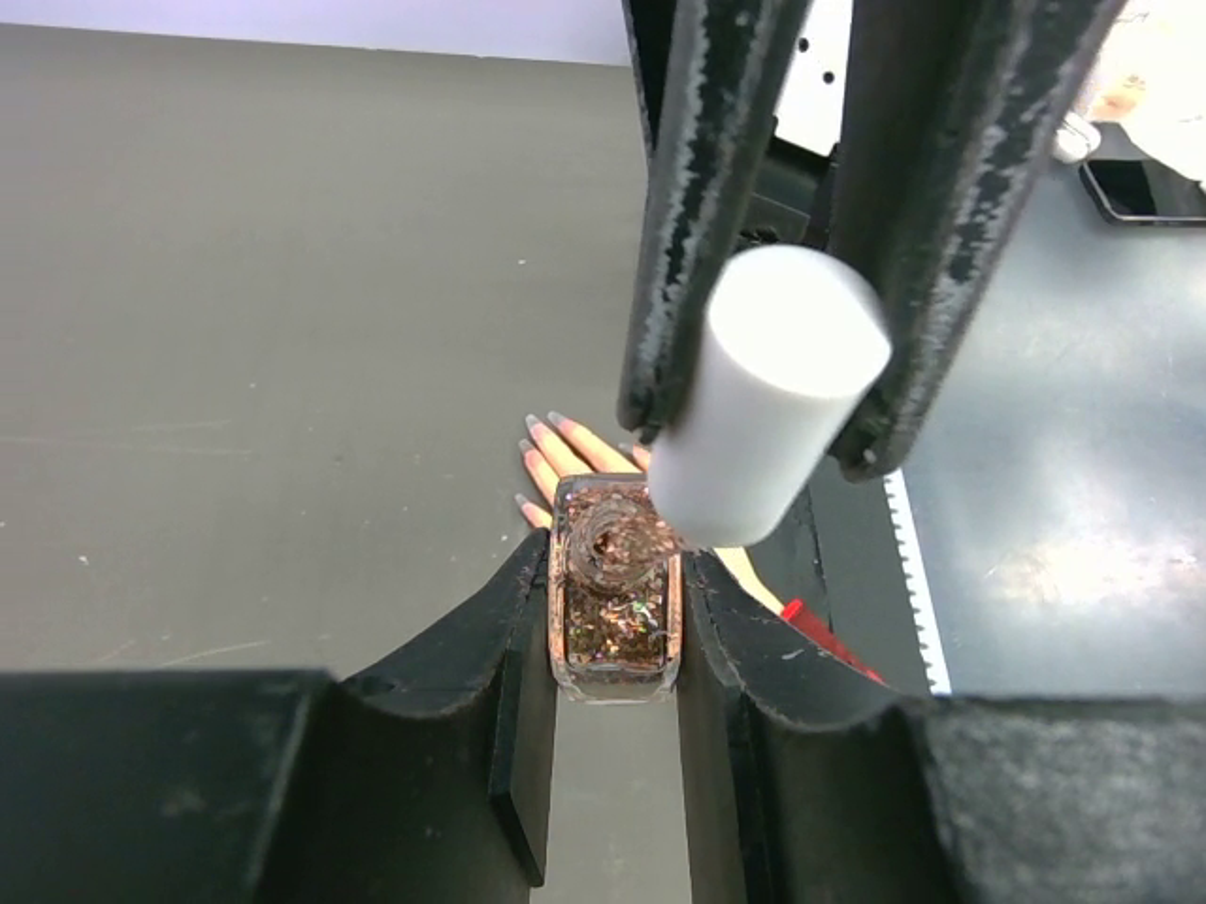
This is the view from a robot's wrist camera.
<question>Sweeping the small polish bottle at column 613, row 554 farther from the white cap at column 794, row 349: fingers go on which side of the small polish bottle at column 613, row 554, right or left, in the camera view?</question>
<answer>right</answer>
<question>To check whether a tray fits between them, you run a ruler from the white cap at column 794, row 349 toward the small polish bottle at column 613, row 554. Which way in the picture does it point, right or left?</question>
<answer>left</answer>
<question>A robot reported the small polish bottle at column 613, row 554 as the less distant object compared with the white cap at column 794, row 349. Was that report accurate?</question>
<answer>no</answer>
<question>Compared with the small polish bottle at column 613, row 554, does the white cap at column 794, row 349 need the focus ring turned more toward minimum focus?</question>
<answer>yes</answer>
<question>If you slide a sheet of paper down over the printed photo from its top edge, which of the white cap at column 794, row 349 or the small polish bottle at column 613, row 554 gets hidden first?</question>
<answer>the white cap</answer>
